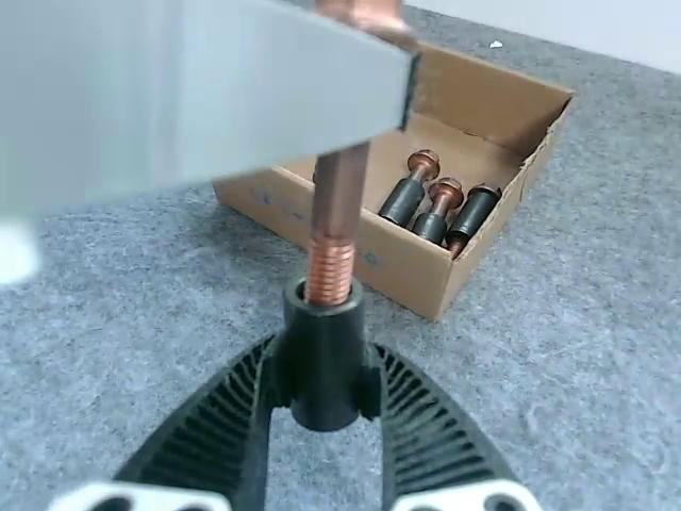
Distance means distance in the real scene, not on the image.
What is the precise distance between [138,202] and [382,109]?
0.253 metres

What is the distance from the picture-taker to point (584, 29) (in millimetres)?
394

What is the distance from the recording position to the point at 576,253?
0.262 m

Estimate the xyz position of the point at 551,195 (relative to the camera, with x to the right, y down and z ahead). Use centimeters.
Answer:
(12.0, -3.7, 29.3)

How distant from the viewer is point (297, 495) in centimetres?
18.6

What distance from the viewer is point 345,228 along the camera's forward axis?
3.66 inches

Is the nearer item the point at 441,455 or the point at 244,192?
the point at 441,455

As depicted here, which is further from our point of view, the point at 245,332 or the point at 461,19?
the point at 461,19

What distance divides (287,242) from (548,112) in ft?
0.560

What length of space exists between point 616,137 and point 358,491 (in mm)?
284

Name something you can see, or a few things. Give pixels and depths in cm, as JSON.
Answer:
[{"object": "bolt", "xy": [337, 213], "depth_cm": 9.1}, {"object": "box", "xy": [394, 261], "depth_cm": 21.7}, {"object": "black sleeve", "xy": [321, 357], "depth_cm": 10.8}]

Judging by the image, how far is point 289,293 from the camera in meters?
0.109

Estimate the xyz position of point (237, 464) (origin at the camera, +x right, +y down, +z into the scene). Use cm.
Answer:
(-2.0, 3.6, 8.3)

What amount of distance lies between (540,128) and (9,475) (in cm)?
31.9

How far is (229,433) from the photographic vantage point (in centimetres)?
8.9

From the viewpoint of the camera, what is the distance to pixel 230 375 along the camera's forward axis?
105 mm

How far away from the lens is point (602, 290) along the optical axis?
0.808ft

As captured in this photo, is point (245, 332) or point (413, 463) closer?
point (413, 463)
